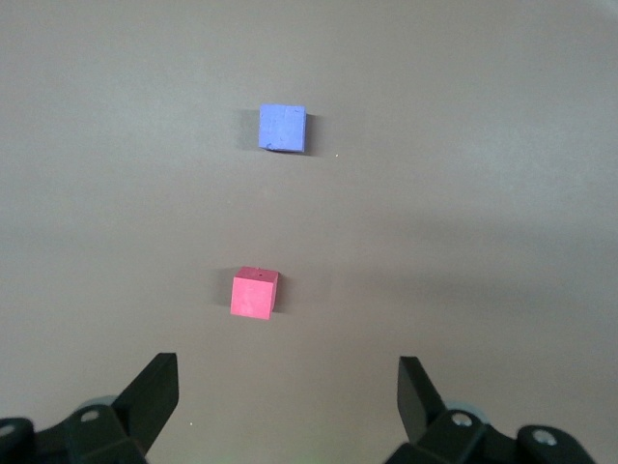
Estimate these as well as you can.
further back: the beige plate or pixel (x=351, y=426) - can't see any beige plate
